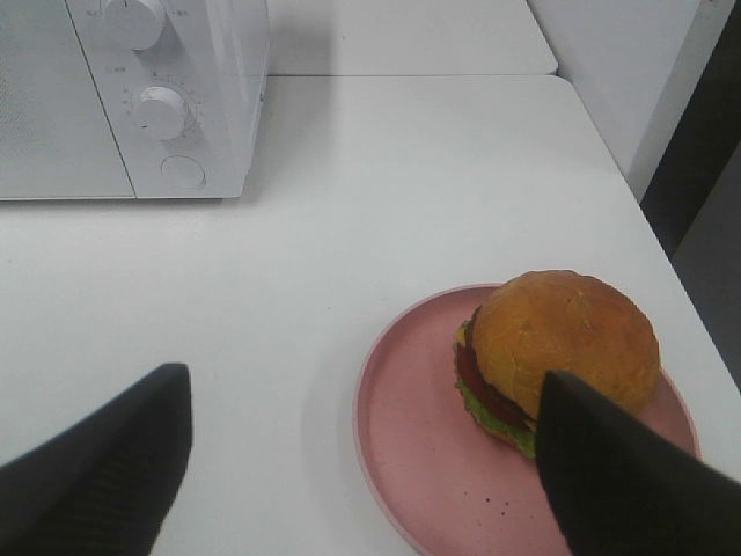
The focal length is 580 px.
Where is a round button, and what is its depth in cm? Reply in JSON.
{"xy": [183, 173], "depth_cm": 49.6}
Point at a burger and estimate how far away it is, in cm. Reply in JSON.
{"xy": [551, 319], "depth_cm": 31.3}
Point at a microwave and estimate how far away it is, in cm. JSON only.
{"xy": [132, 97], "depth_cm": 44.5}
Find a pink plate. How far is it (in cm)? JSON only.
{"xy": [456, 491], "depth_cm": 34.2}
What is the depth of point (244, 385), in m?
0.401
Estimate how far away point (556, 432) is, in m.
0.112
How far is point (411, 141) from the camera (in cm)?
60.8
